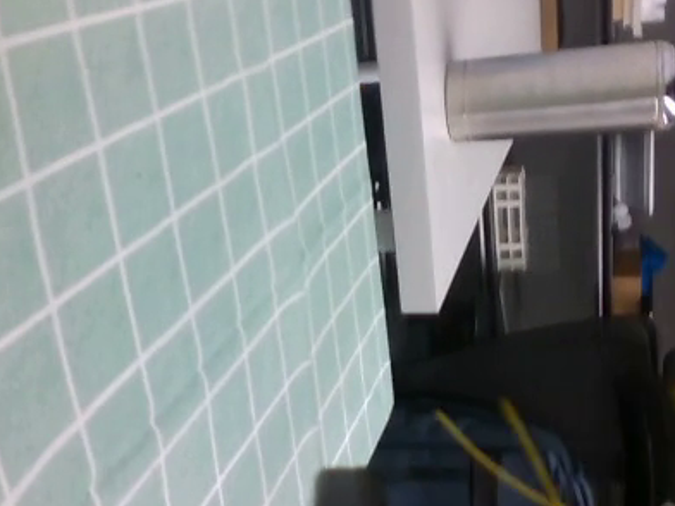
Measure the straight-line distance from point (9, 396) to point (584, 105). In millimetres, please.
I'd say 557 mm.
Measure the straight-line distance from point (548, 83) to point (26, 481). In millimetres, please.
I'd say 560 mm.
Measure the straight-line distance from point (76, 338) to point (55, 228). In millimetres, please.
I'd say 46 mm.
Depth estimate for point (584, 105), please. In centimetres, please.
Point (584, 105) sits about 80.7 cm away.
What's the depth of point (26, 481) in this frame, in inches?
I'd estimate 14.9 in.
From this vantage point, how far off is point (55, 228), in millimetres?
Close to 405 mm.
